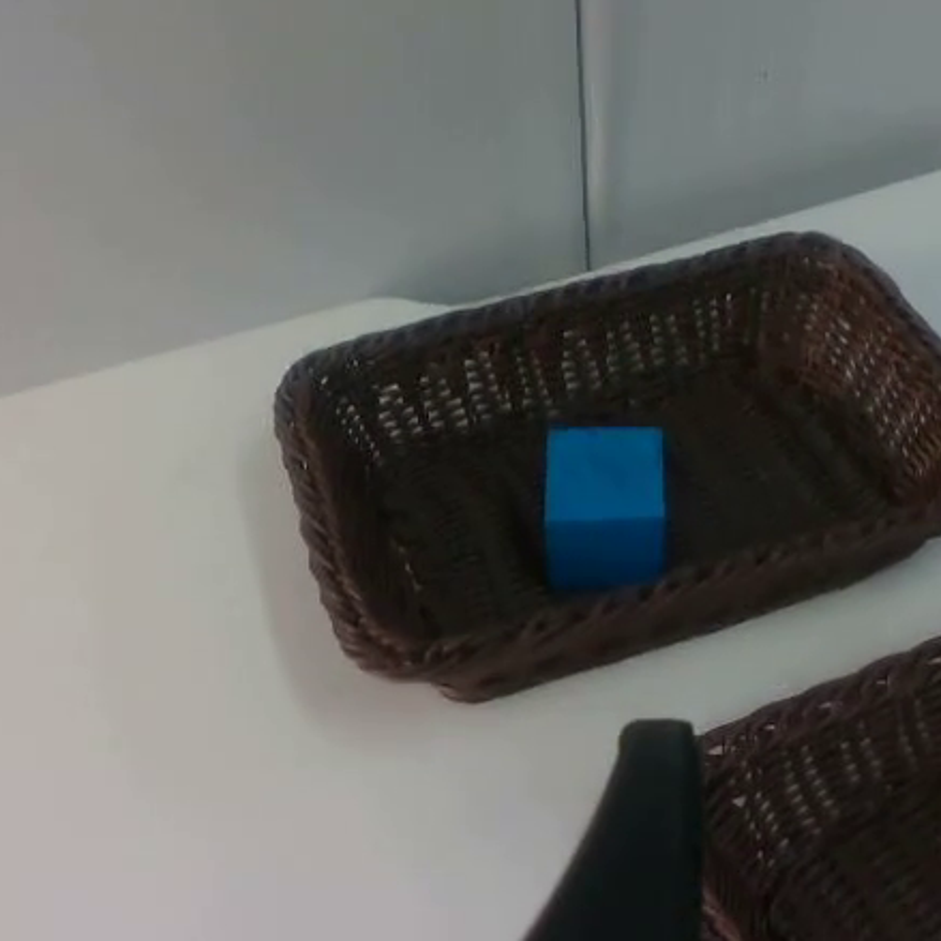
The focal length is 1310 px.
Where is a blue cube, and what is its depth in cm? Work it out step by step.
Pixel: (605, 470)
Edge pixels: (545, 508), (665, 508)
Size in the image = 665 − 545 = 120 px
Physical size ≈ 4.9 cm
Depth = focal length × physical size / size in the image = 1310 × 4.9 / 120 = 53.5 cm
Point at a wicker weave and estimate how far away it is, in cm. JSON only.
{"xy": [832, 442], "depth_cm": 63.0}
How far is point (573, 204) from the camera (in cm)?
75.3
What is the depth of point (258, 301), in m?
0.71
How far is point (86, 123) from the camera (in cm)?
60.3
